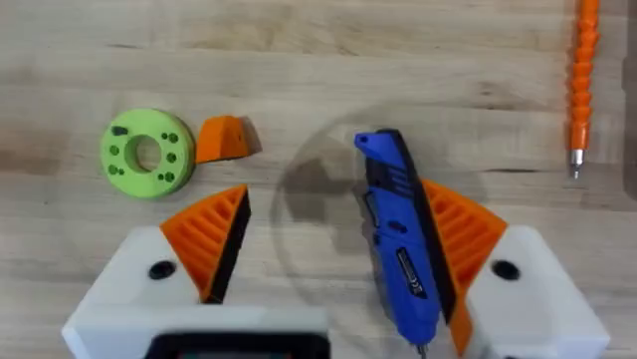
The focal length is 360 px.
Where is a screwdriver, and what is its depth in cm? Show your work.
Position in the image: (399, 239)
Edges: (379, 131), (431, 339)
Apparent size = sqrt((431 - 379)^2 + (339 - 131)^2) = 214 px
True size: about 19.7 cm
Depth = focal length * true size / apparent size = 360 * 19.7 / 214 = 33.1 cm
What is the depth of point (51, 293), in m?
0.393
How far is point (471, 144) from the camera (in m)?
0.358
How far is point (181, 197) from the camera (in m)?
0.377
